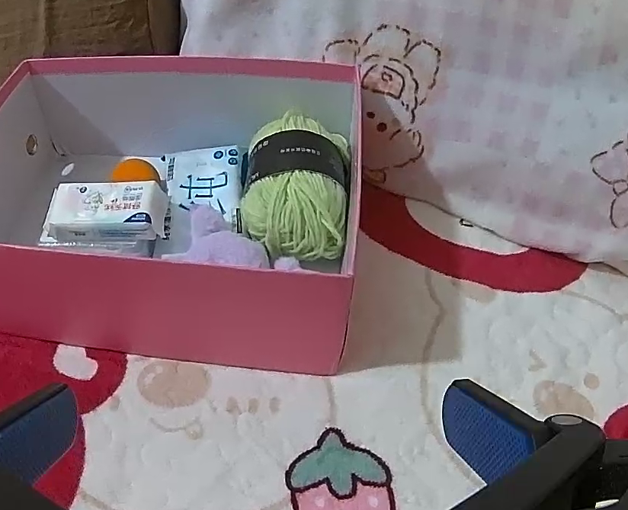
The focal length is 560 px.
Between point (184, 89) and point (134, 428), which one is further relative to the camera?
point (184, 89)

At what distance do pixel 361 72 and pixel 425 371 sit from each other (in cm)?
21.9

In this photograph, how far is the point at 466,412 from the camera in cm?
11.8

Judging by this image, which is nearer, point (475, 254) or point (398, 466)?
point (398, 466)

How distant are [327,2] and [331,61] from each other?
47 mm

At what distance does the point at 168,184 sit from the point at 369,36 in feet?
0.641

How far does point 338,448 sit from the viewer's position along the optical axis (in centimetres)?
33.1

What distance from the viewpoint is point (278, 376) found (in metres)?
0.365

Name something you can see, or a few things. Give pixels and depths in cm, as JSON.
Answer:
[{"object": "white tissue pack", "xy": [107, 211], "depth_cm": 38.0}, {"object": "bear-print blanket", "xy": [527, 379], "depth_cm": 36.3}, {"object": "white printed packet", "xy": [210, 184], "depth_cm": 43.5}, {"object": "orange ball", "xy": [136, 171], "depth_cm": 43.2}, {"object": "pink checked pillow", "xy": [527, 36], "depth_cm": 37.9}, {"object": "green yarn skein", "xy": [298, 196], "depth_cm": 38.0}]

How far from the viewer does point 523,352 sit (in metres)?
0.376

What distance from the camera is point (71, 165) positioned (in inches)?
19.19

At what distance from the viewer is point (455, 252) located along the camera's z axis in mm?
434

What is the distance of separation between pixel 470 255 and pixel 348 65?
0.575ft

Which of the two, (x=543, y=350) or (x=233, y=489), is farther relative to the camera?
(x=543, y=350)

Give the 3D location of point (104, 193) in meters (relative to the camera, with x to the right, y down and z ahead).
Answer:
(-0.150, -0.045, 0.389)

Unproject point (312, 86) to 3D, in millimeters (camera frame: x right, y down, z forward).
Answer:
(0, -130, 426)

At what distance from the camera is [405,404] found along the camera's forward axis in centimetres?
35.1

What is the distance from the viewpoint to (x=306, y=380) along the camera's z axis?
1.192 ft
